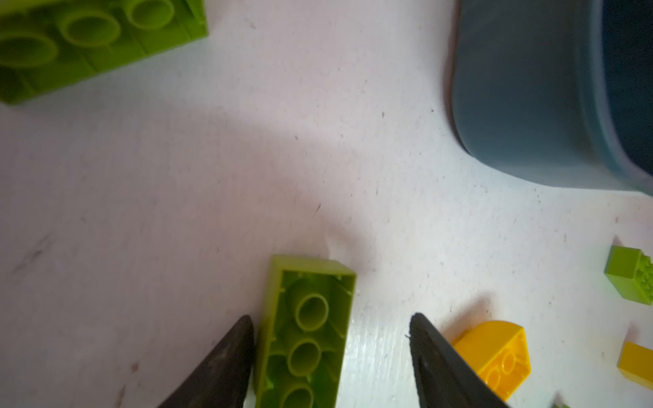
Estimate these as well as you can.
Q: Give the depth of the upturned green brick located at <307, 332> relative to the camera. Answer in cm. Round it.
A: I'd say 9 cm.
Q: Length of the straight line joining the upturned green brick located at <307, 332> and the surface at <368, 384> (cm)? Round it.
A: 6 cm or so.
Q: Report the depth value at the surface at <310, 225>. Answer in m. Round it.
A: Roughly 0.11 m from the viewpoint.
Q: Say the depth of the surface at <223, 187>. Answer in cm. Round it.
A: 9 cm.
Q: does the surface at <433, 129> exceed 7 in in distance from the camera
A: no
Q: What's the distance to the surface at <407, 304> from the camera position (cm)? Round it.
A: Looks like 13 cm.
